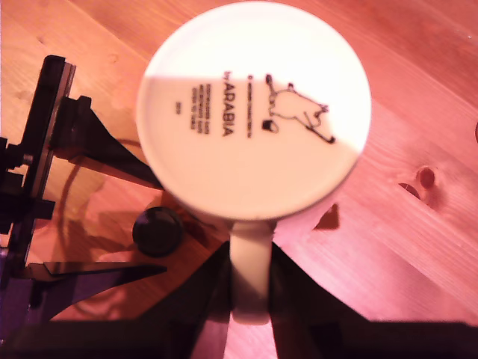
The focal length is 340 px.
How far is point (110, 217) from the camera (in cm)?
28.6
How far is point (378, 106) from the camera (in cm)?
29.2
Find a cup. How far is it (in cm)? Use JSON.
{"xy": [252, 114], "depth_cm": 9.4}
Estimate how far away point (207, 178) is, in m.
0.089
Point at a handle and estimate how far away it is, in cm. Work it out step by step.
Pixel: (251, 237)
Edges: (231, 272), (269, 272)
Span in the image = 269 − 231 = 38 px
Real span ≈ 1.2 cm
Distance = focal length × real span ÷ span in the image = 340 × 1.2 ÷ 38 = 10.7 cm
